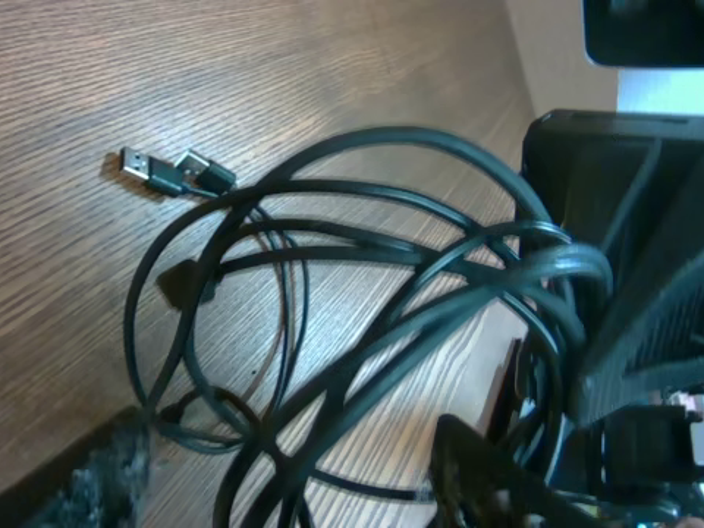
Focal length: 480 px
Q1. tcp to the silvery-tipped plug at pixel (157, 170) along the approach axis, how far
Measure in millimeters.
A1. 138 mm forward.

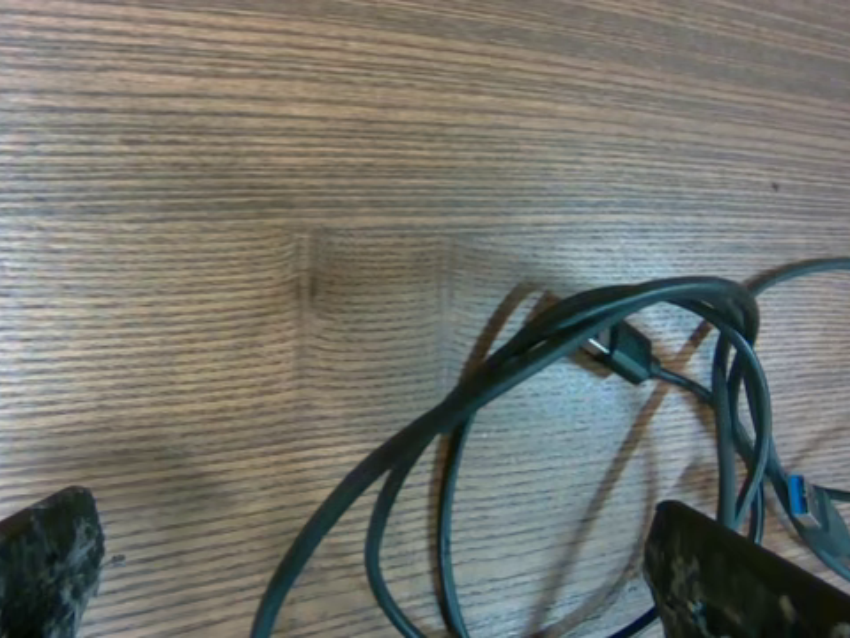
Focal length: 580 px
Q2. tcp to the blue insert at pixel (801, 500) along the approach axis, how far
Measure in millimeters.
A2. 75 mm forward.

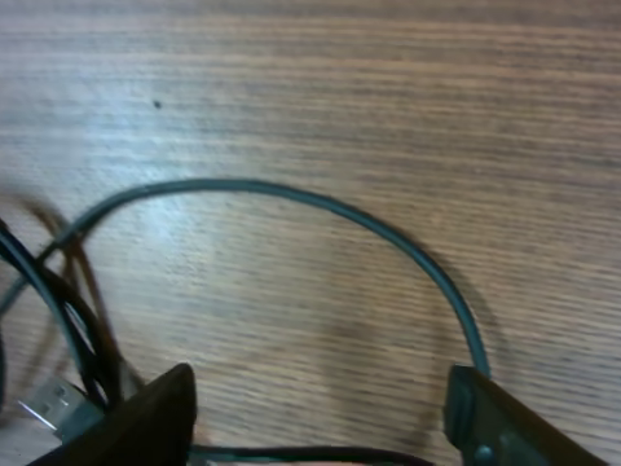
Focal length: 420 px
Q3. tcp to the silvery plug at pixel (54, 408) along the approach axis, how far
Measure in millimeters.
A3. 29 mm forward.

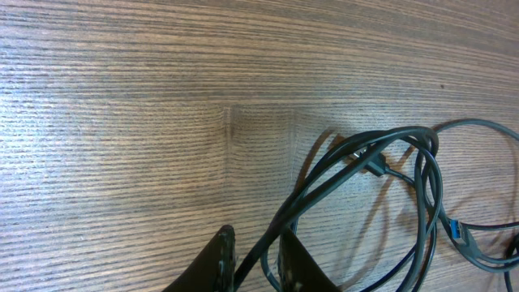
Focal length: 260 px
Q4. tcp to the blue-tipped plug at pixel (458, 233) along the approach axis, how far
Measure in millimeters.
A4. 79 mm forward.

